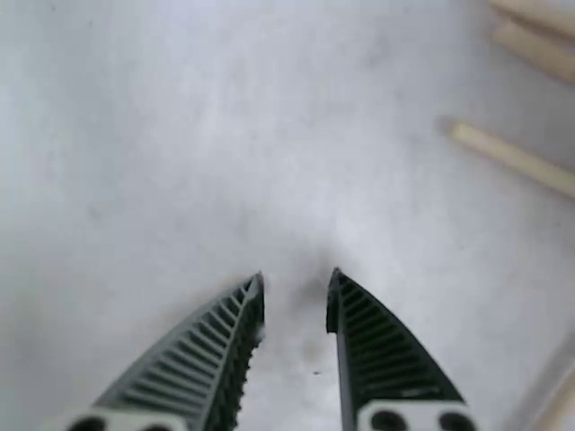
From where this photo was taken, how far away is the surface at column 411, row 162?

12.2 centimeters

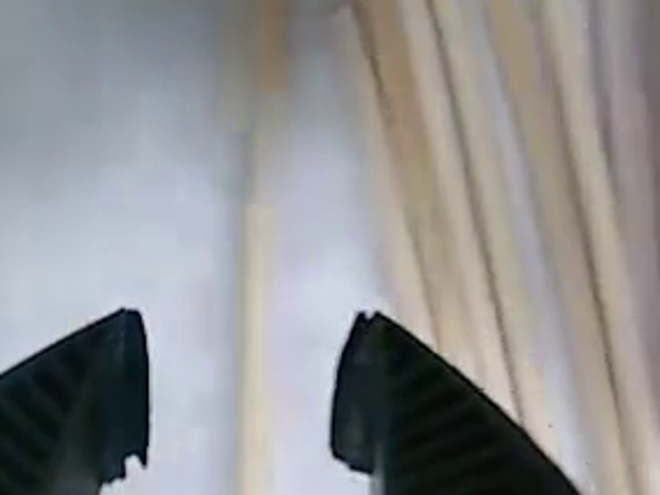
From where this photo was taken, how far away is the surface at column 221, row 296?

17.8 centimeters

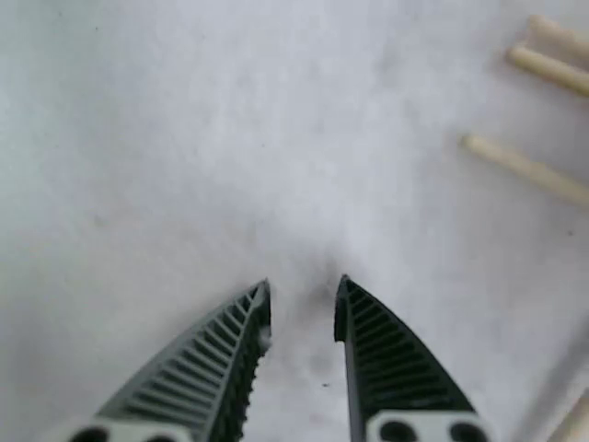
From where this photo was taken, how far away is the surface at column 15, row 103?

13.9 centimeters

